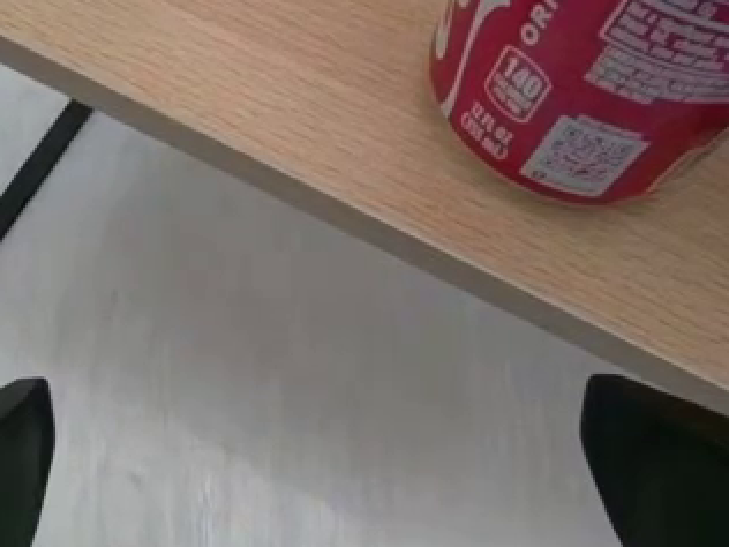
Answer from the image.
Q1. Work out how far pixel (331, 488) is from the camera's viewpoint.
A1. 28.4 centimeters

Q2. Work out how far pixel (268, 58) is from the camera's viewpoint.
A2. 17.6 centimeters

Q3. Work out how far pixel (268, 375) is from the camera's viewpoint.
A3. 29.7 centimeters

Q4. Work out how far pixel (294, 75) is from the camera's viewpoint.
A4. 17.5 centimeters

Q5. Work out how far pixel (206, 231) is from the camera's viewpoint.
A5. 31.7 centimeters

